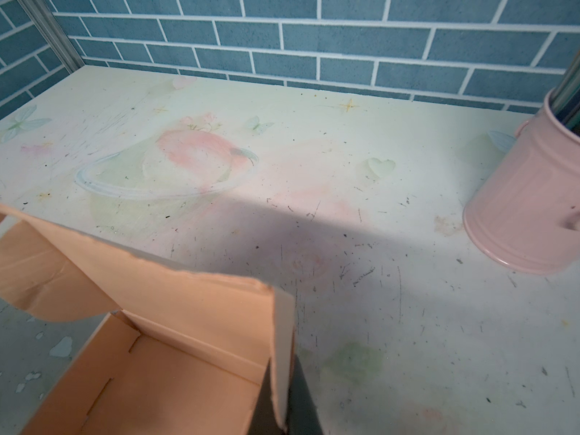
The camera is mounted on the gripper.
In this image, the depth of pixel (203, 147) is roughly 15 in.
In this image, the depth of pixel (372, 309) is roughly 9 in.
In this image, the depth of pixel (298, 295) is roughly 9 in.
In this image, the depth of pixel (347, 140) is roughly 14 in.
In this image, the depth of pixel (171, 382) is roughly 8 in.
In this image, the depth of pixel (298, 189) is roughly 12 in.
